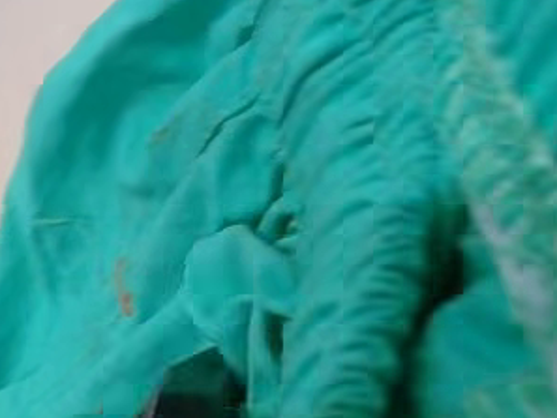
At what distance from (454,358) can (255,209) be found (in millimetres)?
41

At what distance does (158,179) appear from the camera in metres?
0.127

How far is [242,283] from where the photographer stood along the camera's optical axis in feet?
0.298

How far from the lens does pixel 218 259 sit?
0.096 m

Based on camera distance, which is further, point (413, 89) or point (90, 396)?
point (90, 396)

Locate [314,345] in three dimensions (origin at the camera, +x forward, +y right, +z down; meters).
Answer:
(0.066, 0.003, 0.012)

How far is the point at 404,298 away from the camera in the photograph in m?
0.064

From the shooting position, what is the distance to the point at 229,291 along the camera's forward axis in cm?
9.3

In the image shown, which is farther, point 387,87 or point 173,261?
point 173,261

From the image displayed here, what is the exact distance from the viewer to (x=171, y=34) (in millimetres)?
136

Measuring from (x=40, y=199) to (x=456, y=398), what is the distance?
0.128 meters

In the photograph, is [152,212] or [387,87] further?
[152,212]

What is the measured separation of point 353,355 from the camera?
0.206ft

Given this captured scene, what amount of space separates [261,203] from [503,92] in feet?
0.130

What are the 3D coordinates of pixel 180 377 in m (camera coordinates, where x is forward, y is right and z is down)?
(0.079, -0.011, 0.018)

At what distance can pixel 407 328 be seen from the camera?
63mm

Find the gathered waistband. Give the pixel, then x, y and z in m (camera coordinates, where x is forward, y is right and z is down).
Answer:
[379,332], at (0.063, 0.009, 0.011)

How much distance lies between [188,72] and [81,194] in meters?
0.042
